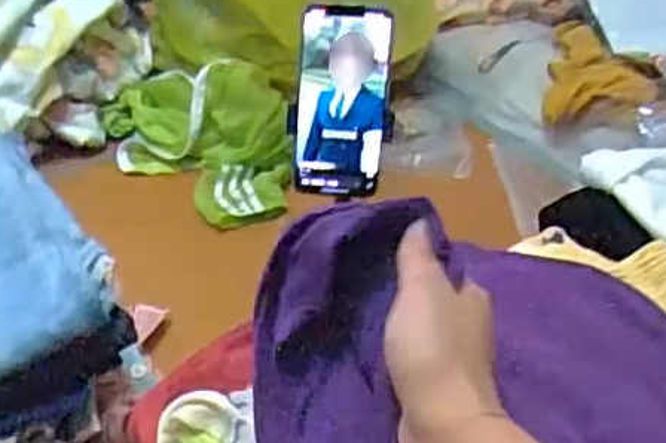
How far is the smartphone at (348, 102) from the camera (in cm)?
72.3
